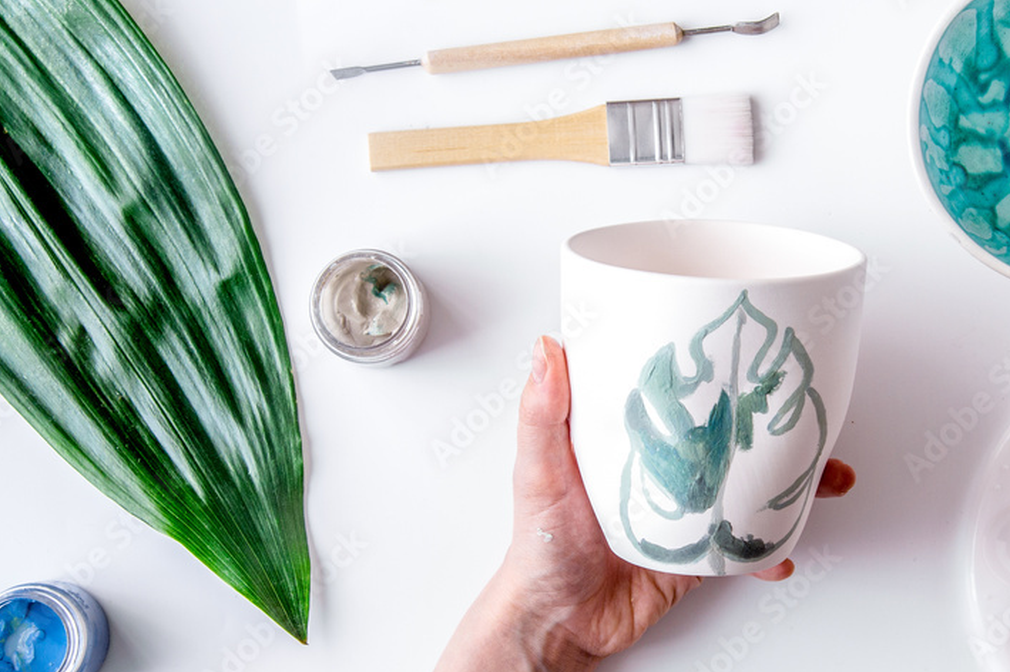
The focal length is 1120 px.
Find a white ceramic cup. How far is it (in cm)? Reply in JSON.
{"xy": [707, 383], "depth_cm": 30.0}
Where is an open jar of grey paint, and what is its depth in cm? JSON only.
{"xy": [369, 308], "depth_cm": 40.9}
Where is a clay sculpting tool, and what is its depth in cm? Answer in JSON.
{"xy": [560, 46], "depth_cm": 40.6}
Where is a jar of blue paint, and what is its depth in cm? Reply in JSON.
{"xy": [42, 639], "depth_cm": 41.3}
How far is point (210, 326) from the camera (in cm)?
41.2
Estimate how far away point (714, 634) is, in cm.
41.9
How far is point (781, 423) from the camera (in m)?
0.308
